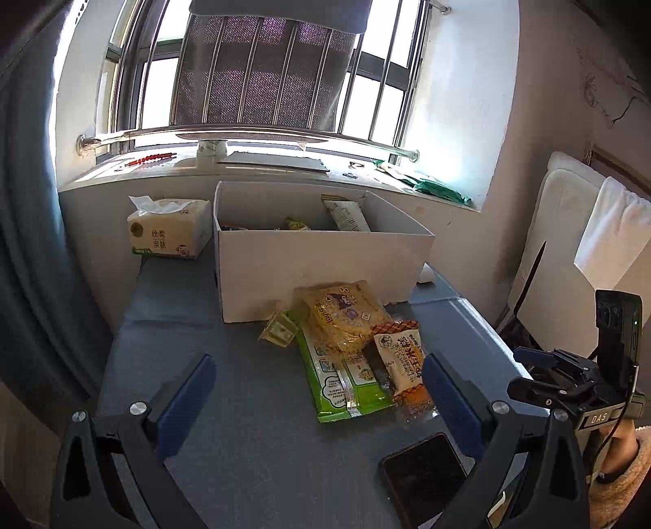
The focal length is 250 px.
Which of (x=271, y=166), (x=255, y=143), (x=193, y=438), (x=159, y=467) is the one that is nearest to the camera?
(x=159, y=467)

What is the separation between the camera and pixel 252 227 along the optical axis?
16.94 inches

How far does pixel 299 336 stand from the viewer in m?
0.272

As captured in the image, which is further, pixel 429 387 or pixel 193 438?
pixel 193 438

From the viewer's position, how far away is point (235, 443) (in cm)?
17.1

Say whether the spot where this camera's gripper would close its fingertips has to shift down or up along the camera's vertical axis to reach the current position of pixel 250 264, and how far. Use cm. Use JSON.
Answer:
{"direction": "up", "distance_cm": 5.2}

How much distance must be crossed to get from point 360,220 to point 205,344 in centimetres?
31.5

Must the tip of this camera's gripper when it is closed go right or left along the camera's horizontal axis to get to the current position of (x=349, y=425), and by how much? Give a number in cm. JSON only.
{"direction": "right", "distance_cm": 2.7}

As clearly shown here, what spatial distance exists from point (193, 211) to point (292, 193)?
0.174 m

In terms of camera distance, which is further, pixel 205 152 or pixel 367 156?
pixel 367 156

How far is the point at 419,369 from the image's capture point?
0.228 metres

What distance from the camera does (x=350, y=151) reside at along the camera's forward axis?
1.013m

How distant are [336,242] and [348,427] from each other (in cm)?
19.0

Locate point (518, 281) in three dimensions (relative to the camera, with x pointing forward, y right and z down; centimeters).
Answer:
(71.7, 74.1, -0.2)

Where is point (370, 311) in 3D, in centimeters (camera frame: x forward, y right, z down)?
(27.1, 5.5, 3.2)

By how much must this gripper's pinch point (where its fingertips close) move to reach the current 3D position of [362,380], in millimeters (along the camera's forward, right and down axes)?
(103, 42, 63)

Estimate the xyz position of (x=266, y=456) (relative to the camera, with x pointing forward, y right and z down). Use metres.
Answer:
(0.168, -0.045, 0.145)

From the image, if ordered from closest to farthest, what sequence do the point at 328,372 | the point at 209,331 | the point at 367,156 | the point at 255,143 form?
1. the point at 328,372
2. the point at 209,331
3. the point at 255,143
4. the point at 367,156

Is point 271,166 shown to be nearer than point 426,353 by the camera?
No

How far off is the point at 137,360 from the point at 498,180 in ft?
3.190

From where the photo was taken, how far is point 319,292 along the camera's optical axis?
0.279 meters

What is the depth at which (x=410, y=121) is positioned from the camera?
3.053 feet

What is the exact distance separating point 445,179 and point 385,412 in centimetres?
88.3

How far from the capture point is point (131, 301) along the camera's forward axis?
0.891 ft

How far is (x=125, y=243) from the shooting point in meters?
0.420

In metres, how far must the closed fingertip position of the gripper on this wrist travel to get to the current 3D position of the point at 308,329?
0.145

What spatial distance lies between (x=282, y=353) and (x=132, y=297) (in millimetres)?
229
